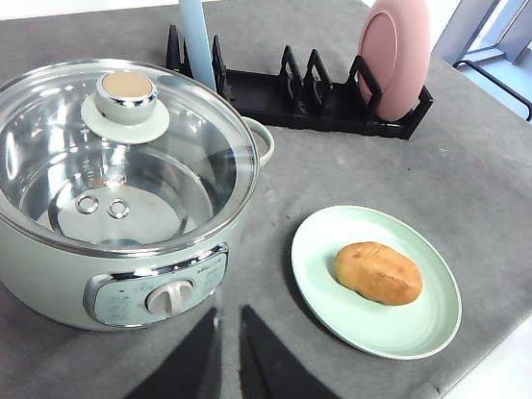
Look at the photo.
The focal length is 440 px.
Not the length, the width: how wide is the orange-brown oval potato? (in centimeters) 6.5 cm.
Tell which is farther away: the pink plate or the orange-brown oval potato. The pink plate.
